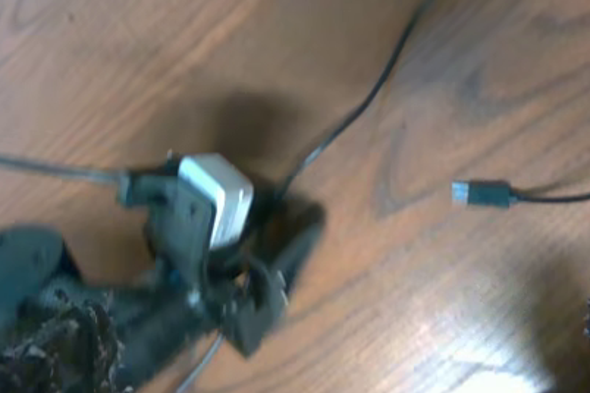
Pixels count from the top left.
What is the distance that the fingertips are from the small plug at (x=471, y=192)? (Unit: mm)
259
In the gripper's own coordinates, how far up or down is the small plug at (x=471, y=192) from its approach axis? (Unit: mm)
down: 92
